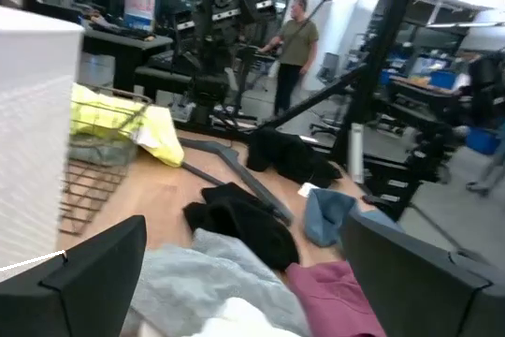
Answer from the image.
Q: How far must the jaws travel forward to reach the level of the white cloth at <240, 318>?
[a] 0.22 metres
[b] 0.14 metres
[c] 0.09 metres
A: c
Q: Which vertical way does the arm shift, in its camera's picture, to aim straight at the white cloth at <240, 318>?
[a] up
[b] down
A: b
